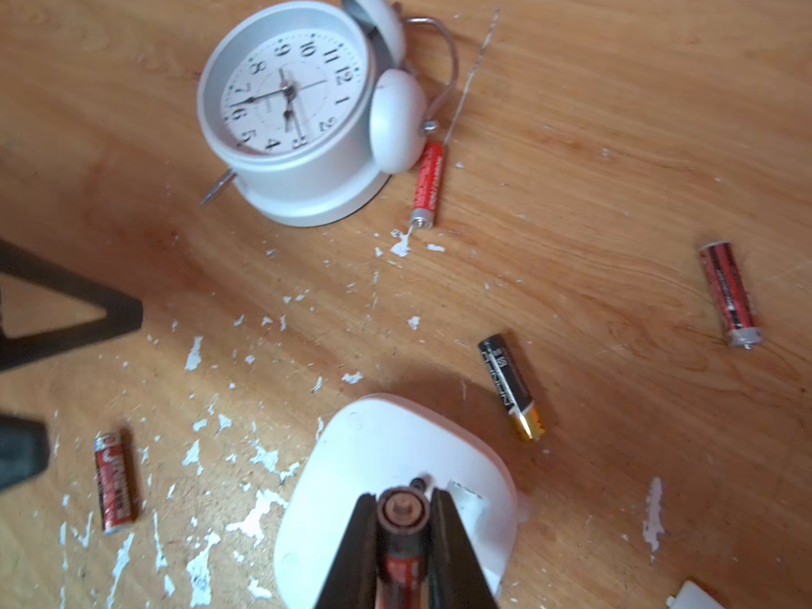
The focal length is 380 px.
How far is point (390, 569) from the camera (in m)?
0.083
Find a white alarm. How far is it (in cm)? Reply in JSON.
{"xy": [313, 108], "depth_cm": 20.9}
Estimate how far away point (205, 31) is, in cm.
30.6
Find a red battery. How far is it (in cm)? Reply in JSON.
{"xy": [718, 260], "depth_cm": 18.2}
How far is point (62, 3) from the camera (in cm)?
35.0
